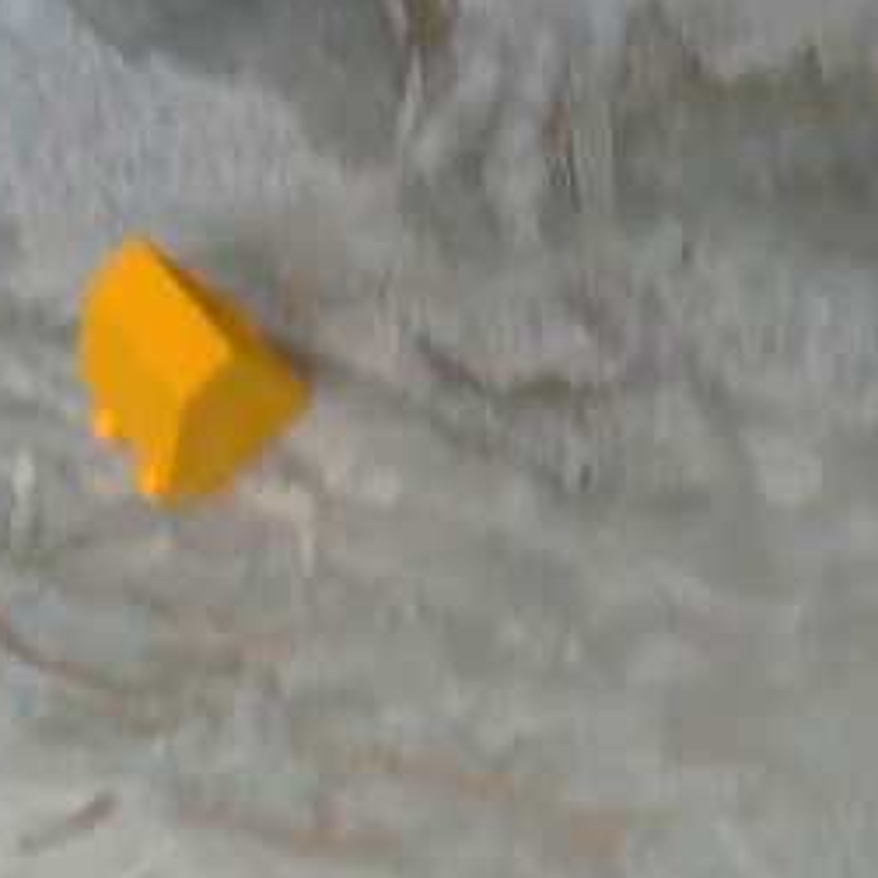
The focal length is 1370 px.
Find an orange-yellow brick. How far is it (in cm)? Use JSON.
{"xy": [190, 393], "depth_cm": 23.2}
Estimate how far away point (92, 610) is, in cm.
26.8
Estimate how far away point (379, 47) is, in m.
0.267
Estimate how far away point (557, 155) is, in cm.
25.3
